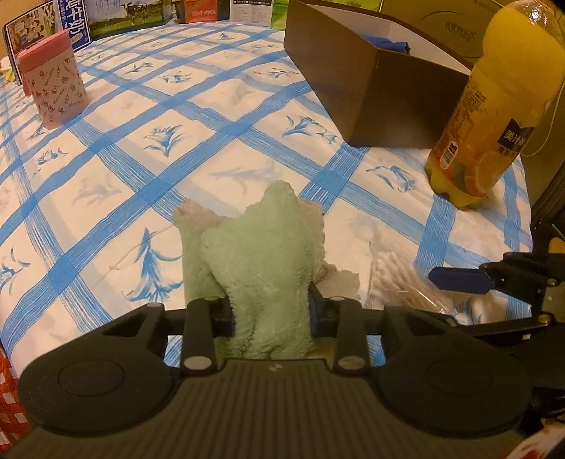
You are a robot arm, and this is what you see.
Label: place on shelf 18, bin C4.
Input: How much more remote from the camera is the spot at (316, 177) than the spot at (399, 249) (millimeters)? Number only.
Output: 38
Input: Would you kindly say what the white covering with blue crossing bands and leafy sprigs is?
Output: A tablecloth.
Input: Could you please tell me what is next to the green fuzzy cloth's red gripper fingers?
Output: The gripper fingers are black, not red.
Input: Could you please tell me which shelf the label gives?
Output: The label gives shelf 18.
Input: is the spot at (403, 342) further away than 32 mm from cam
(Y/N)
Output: Y
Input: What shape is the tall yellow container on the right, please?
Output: It is roughly cylindrical, like a bottle.
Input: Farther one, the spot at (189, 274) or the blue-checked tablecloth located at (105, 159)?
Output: blue-checked tablecloth located at (105, 159)
